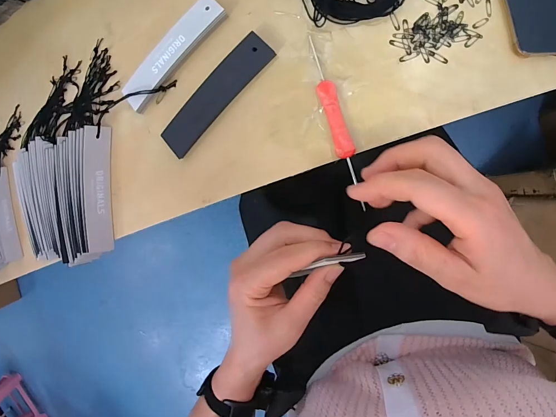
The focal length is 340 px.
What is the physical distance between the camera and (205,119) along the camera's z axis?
29.3 cm

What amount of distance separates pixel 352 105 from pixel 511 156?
92.9 cm

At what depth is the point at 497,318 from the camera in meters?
0.236

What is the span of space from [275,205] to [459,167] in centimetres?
31.0

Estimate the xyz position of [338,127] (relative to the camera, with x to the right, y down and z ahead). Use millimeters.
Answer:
(48, -65, 268)

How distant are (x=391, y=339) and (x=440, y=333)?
5.4 centimetres

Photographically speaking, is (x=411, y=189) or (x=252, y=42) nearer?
(x=411, y=189)

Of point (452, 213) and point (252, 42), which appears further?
point (252, 42)

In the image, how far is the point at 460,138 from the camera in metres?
0.933

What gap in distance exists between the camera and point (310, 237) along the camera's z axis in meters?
0.241

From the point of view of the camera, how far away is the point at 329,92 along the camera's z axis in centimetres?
26.5

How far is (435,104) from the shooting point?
25.1 cm

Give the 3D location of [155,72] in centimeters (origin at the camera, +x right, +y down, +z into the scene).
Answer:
(-12.3, -12.2, 29.3)

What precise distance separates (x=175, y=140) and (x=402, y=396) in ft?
0.941

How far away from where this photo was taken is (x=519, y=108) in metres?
0.825

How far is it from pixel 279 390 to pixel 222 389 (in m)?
0.056

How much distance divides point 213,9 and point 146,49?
0.291 feet

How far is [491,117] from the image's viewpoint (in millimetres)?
860

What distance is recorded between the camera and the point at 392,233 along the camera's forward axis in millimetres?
186

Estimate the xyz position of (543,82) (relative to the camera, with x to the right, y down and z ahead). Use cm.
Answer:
(23.0, -11.0, 21.8)
